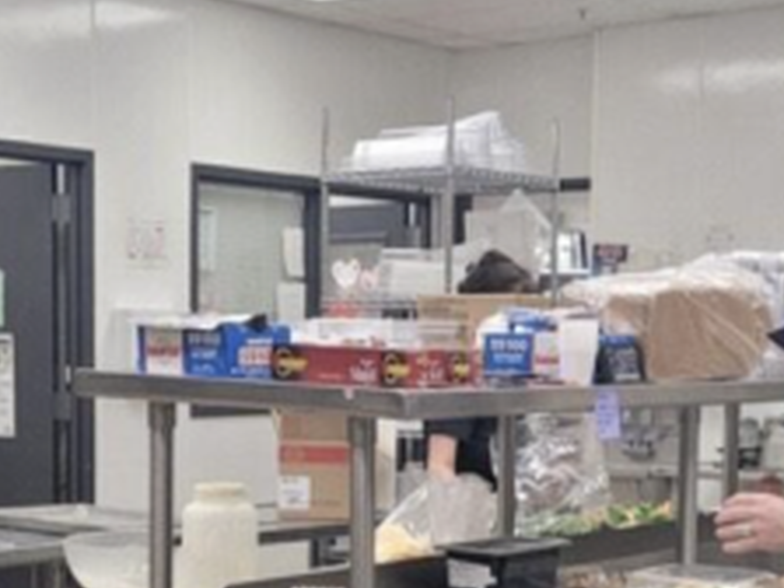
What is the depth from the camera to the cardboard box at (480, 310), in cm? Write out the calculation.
Edge pixels: (418, 303), (552, 305)
True size parallel to the image plane ≈ 26.5 cm
Size in pixels = sqrt((552 - 418)^2 + (305 - 303)^2) = 134 px
Focal length ≈ 1800 px
Depth = focal length * true size / size in pixels = 1800 * 26.5 / 134 = 356.0 cm
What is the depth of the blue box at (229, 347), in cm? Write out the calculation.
Edge pixels: (182, 342), (290, 342)
True size parallel to the image plane ≈ 16.1 cm
Size in pixels = 290 - 182 = 108 px
Depth = focal length * true size / size in pixels = 1800 * 16.1 / 108 = 268.3 cm
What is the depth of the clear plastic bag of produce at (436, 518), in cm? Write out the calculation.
Edge pixels: (376, 530), (497, 509)
True size parallel to the image plane ≈ 22.8 cm
Size in pixels = sqrt((497 - 376)^2 + (530 - 509)^2) = 123 px
Depth = focal length * true size / size in pixels = 1800 * 22.8 / 123 = 333.7 cm
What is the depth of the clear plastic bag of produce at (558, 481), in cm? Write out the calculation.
Edge pixels: (568, 414), (568, 535)
True size parallel to the image plane ≈ 25.5 cm
Size in pixels = 535 - 414 = 121 px
Depth = focal length * true size / size in pixels = 1800 * 25.5 / 121 = 379.3 cm
